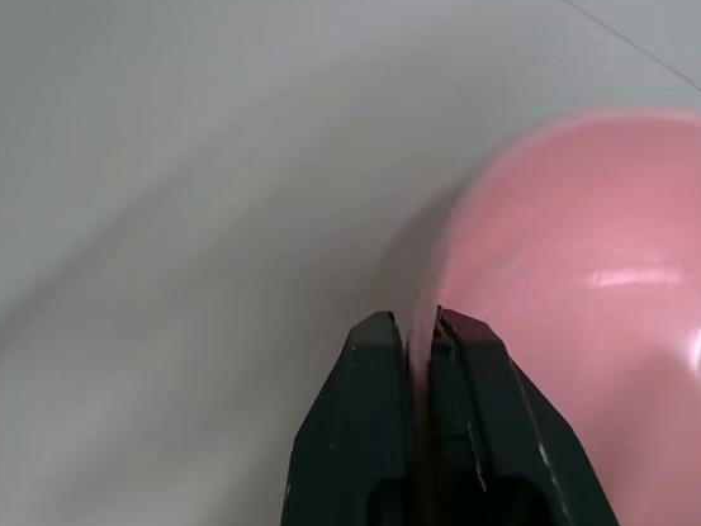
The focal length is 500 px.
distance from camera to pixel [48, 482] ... 11.3cm
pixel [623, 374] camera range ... 12.4cm
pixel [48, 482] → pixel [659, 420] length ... 14.7cm
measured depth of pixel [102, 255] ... 13.7cm
